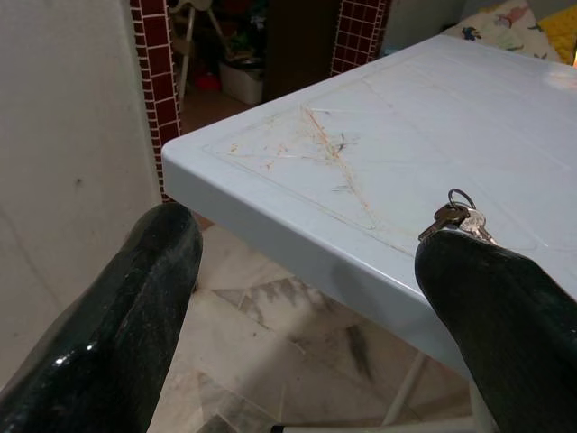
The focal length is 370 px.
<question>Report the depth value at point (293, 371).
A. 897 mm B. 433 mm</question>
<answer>A</answer>
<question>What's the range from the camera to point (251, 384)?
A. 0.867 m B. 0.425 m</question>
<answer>A</answer>
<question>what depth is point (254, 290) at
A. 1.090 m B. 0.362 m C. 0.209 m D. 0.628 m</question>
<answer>A</answer>
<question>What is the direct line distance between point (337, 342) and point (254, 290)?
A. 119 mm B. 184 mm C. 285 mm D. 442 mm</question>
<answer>C</answer>
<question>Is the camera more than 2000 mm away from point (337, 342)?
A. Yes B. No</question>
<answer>B</answer>
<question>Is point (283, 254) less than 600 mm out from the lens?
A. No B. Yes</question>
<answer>B</answer>
